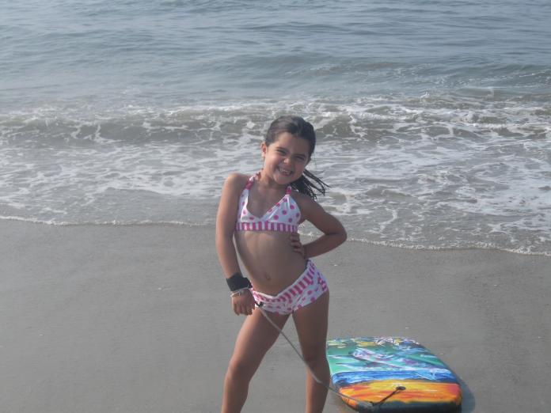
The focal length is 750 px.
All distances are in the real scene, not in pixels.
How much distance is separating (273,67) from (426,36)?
4.76 meters

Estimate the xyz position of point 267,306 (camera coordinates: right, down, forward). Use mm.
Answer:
(-32, 385, 2865)

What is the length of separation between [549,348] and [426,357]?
0.73 meters

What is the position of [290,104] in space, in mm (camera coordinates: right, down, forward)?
(214, -1485, 10891)

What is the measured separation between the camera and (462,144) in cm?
846

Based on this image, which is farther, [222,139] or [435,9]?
[435,9]

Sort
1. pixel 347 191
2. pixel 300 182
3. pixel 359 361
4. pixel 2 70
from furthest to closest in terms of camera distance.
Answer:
pixel 2 70 > pixel 347 191 > pixel 359 361 > pixel 300 182

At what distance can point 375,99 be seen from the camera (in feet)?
36.7

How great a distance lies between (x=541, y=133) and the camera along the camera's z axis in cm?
903

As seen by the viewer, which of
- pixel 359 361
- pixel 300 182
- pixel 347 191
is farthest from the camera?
pixel 347 191

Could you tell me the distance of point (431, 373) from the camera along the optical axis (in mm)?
3453

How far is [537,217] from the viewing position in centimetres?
591

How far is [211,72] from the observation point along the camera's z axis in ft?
43.7

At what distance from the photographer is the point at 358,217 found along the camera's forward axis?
5902mm

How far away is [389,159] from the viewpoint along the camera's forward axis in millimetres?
7707

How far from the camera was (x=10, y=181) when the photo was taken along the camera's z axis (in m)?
6.84

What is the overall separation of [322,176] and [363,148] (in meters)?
1.32

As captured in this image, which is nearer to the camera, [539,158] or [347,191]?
[347,191]

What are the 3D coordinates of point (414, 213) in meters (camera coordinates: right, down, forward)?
(1.12, 0.05, 6.00)

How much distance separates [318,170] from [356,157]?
718 mm

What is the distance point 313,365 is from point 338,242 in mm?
496

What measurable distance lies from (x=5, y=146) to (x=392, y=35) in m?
10.6

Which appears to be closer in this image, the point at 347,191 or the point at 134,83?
the point at 347,191
